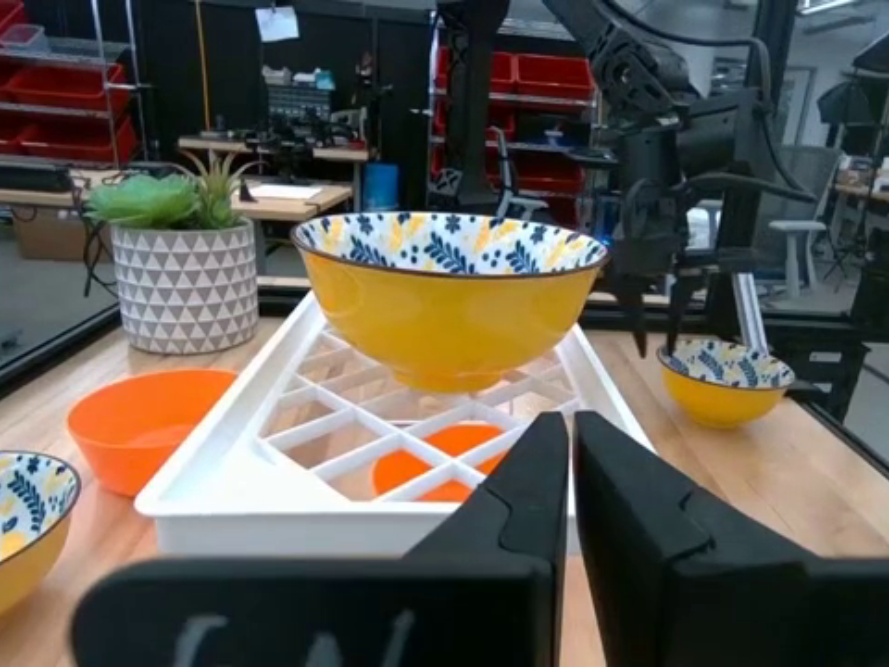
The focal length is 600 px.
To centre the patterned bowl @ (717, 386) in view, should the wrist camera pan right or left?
right
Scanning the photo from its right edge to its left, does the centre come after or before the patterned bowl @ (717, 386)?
after
